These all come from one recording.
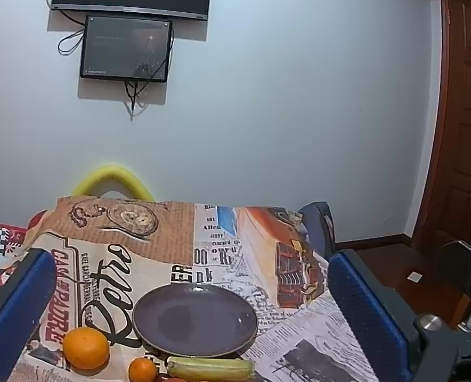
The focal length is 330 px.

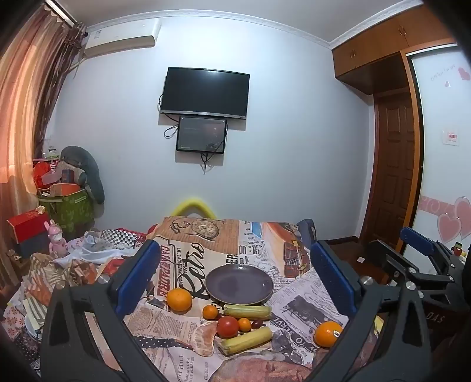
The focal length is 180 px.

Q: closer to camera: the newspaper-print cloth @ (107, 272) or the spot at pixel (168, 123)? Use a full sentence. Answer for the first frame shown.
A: The newspaper-print cloth @ (107, 272) and the spot at pixel (168, 123) differ in depth, and the closer of them is the newspaper-print cloth @ (107, 272).
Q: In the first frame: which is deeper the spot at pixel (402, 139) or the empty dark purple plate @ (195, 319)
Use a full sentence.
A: Depth comparison of the spot at pixel (402, 139) and the empty dark purple plate @ (195, 319): the farther is the spot at pixel (402, 139).
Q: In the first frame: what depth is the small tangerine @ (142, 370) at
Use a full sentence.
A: The camera sees the small tangerine @ (142, 370) at a depth of 35.6 cm.
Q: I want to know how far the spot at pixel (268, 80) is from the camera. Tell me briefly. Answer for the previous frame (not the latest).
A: The depth of the spot at pixel (268, 80) is 161.3 cm.
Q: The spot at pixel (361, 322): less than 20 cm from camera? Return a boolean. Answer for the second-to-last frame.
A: True
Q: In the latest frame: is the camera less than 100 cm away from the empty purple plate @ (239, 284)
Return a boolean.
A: True
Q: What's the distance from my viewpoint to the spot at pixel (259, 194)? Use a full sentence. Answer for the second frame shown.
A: The z-distance from the camera to the spot at pixel (259, 194) is 167.0 cm.
